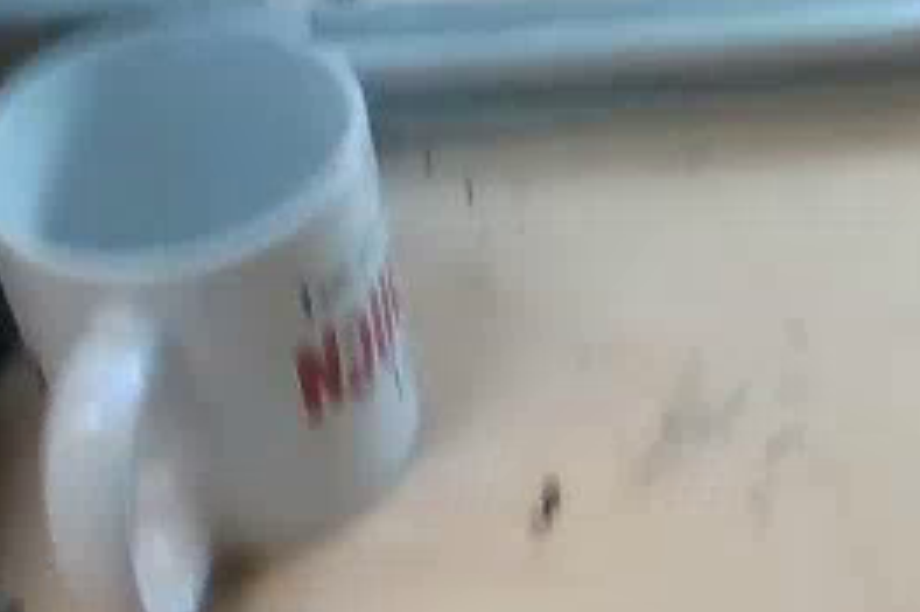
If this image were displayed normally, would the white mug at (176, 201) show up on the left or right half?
Left

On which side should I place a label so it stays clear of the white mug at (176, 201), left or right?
Right

